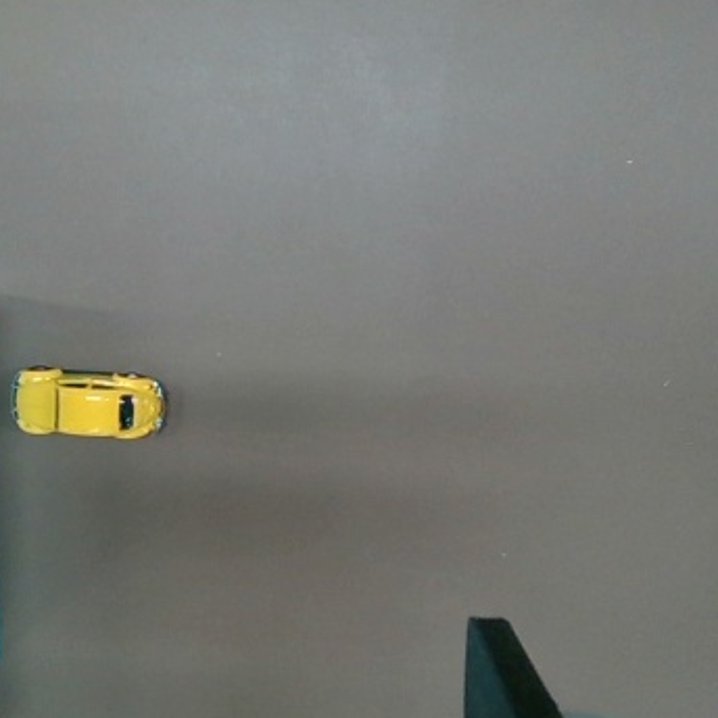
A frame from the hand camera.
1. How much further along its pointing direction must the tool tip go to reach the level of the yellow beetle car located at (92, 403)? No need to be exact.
41 cm.
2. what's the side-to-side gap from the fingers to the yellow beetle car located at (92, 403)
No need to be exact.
Left: 13 cm.
